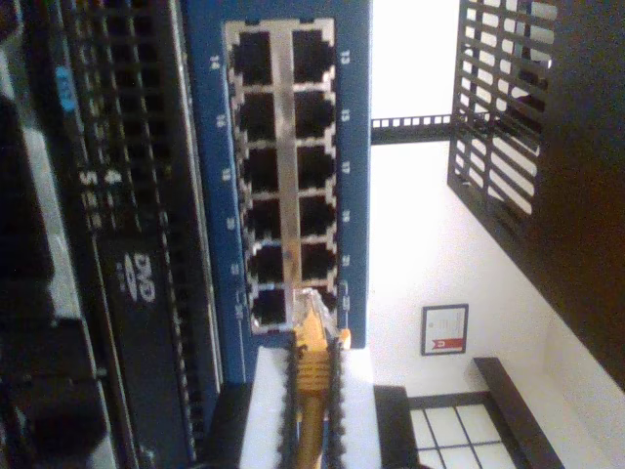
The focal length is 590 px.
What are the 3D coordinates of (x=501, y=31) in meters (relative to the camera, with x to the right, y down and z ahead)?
(0.133, -0.147, 0.437)

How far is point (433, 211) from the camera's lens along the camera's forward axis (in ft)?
9.673

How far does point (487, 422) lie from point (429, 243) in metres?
1.209

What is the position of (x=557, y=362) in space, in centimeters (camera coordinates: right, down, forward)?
(139.1, 76.4, 351.1)

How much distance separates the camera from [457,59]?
1.843ft

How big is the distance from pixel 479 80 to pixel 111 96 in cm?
42.1

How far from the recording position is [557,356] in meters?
3.507

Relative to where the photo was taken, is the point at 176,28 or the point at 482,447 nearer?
the point at 176,28

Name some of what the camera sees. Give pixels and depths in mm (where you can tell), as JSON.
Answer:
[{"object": "blue switch", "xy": [210, 195], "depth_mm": 154}, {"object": "cable", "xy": [311, 375]}]

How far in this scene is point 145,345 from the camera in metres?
0.159

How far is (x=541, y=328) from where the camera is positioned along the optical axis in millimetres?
3454

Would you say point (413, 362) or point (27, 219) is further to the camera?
point (413, 362)

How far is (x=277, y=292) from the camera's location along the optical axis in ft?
0.563

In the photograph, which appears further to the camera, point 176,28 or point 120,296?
point 120,296

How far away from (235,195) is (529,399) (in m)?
3.625

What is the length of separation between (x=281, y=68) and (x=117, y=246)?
0.193 ft

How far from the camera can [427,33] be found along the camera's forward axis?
2.484 m

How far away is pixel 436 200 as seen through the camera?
2.920 m
